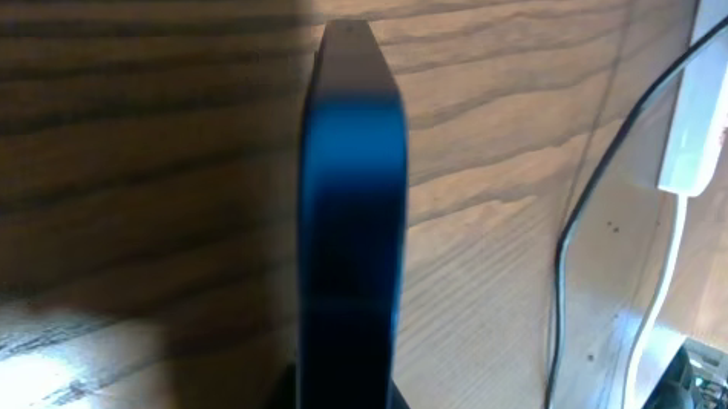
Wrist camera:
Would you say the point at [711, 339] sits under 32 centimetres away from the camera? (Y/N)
N

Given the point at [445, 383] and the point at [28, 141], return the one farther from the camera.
The point at [445, 383]

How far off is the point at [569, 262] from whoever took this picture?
28.5 centimetres

